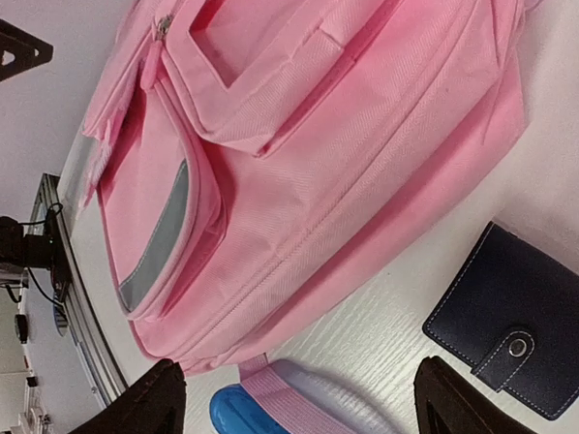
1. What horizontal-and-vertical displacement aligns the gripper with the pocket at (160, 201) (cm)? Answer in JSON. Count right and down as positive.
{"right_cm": -7.3, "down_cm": -2.2}
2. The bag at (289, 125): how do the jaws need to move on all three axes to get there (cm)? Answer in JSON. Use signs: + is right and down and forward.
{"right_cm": -0.7, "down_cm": -6.1, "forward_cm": 6.4}
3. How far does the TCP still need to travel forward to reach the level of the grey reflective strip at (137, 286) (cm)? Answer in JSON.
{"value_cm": 6.4}
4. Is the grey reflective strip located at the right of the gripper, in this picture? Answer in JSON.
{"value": false}
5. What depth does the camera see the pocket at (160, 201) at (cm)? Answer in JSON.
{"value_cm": 15.6}
